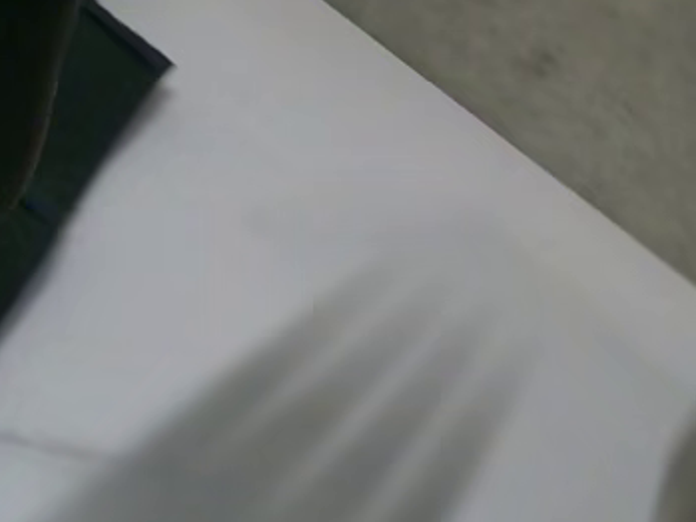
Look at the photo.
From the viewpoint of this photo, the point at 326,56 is 0.592 meters away.
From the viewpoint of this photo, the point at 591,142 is 0.637 meters away.
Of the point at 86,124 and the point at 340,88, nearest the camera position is the point at 86,124.
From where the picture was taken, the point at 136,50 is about 0.419 meters away.
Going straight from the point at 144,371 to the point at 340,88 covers 0.327 meters.
